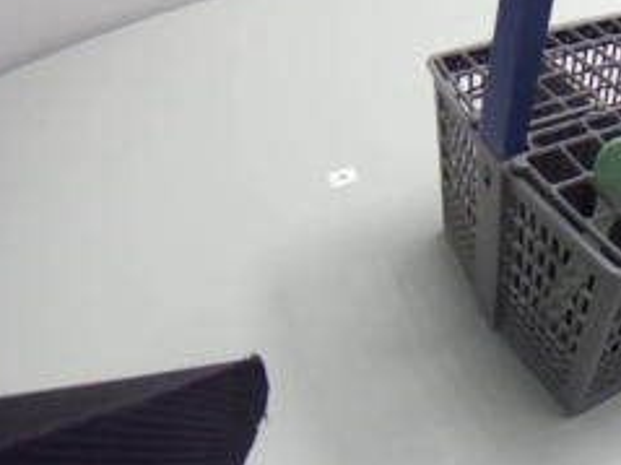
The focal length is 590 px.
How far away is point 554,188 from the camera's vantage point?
189mm

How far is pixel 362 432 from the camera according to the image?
0.273 meters

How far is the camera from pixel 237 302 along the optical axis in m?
0.344

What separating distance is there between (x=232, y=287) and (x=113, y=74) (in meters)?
0.336

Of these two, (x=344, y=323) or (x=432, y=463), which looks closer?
(x=432, y=463)

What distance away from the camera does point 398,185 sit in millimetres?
383

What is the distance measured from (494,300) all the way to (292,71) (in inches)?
12.25

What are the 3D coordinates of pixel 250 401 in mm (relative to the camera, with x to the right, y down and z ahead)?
(-13, 32, 111)

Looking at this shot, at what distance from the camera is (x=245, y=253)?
0.368 m

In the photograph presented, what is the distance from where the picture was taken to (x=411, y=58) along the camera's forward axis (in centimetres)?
48.9

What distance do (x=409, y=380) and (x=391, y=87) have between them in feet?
0.859

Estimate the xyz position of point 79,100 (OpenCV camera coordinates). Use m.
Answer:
(-0.238, -0.129, 0.553)

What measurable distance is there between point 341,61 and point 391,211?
0.635 feet

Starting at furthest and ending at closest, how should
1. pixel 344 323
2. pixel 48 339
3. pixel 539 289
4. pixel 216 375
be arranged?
1. pixel 48 339
2. pixel 344 323
3. pixel 539 289
4. pixel 216 375

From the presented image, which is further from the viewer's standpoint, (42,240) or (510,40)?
(42,240)

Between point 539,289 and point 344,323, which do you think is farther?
point 344,323

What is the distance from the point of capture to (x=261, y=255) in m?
0.364

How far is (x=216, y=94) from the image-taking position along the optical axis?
501 millimetres

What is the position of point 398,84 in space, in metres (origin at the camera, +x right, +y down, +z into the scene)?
(0.069, -0.120, 0.465)

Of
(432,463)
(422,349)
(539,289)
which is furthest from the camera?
(422,349)

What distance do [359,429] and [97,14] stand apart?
595 mm

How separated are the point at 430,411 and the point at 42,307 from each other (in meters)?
0.263

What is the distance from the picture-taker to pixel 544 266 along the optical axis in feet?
0.707
